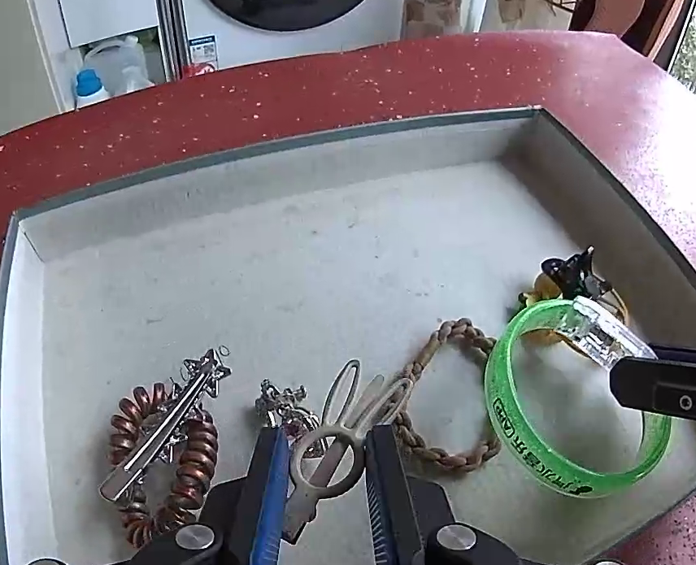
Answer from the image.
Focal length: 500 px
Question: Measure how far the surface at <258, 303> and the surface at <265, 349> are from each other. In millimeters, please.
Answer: 23 millimeters

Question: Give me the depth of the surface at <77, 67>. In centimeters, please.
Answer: 100.4 centimeters

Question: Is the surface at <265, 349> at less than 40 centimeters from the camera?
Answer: Yes

